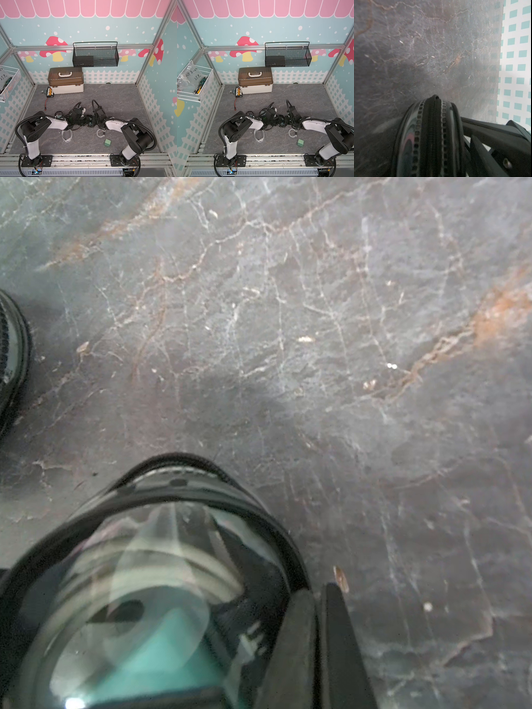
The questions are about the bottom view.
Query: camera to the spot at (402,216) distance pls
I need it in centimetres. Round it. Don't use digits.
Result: ten centimetres
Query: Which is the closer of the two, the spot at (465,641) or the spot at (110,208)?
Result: the spot at (465,641)
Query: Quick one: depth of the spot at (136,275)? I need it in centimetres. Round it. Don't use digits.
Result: fourteen centimetres
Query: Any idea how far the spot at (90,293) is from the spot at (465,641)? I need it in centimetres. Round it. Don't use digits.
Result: seventeen centimetres
